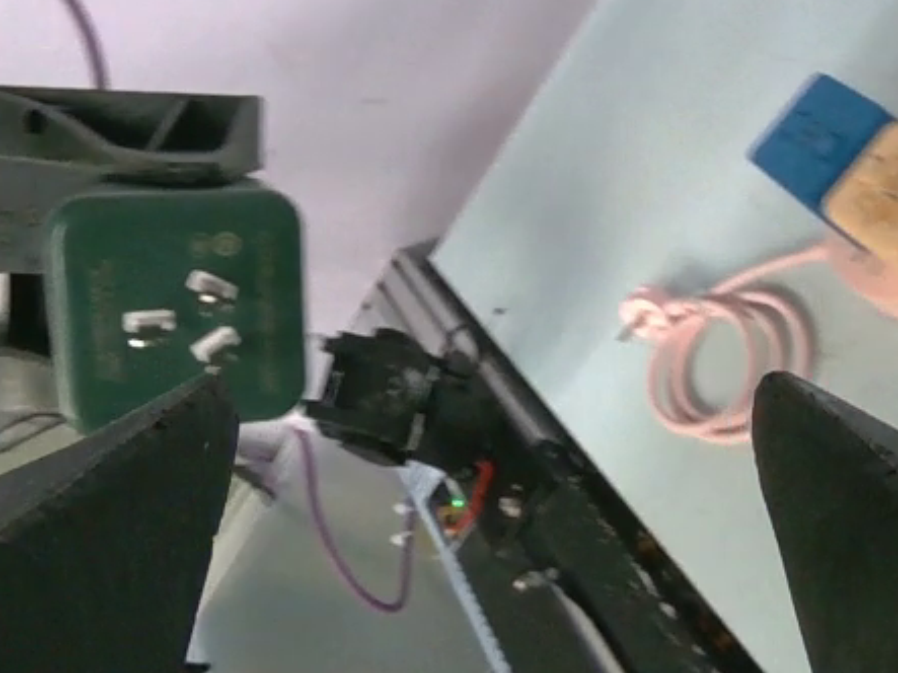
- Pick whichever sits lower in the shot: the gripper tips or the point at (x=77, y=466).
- In the shot, the point at (x=77, y=466) appears lower than the gripper tips.
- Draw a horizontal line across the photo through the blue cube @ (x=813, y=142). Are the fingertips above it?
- No.
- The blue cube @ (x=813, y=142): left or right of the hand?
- My answer: right.
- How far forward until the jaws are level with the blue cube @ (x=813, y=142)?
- That'd be 248 millimetres.
